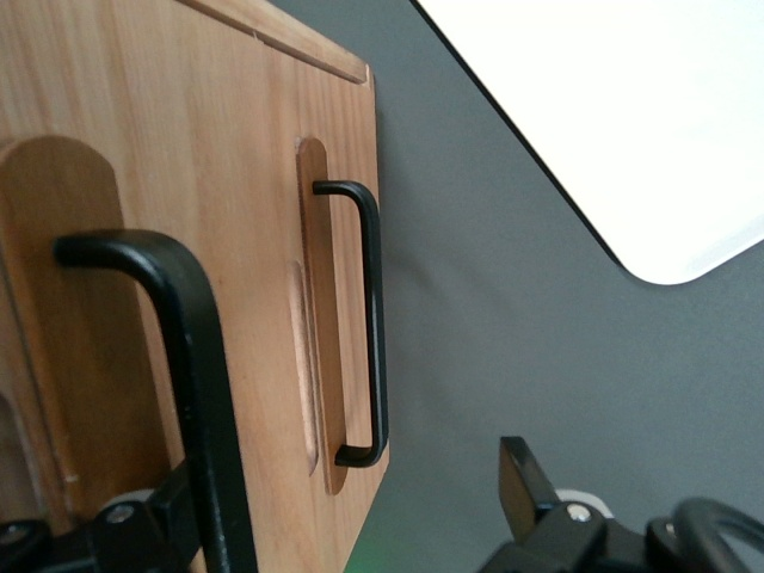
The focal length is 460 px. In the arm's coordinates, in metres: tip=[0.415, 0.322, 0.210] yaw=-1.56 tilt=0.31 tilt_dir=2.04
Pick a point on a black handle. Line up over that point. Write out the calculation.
Black handle: pixel (353, 456)
Where the gripper would land: (456, 279)
Gap right in the picture ≈ -0.043 m
Gap up in the picture ≈ -0.083 m
Picture right, in the arm's axes = (cos(yaw), sin(yaw)) = (cos(-1.56), sin(-1.56)) = (0.011, -1.000)
Picture up, in the arm's axes = (-sin(yaw), cos(yaw)) = (1.000, 0.011)
Move = gap right × picture right + gap up × picture up = -0.043 × (0.011, -1.000) + (-0.083) × (1.000, 0.011) = (-0.083, 0.042) m
New position = tip + move = (0.415, 0.322) + (-0.083, 0.042) = (0.332, 0.364) m
Distance to move = √((-0.083)² + 0.042²) = 0.093 m
Lined up to begin with (within 0.02 m)? 0.093 ≥ 0.02, so no
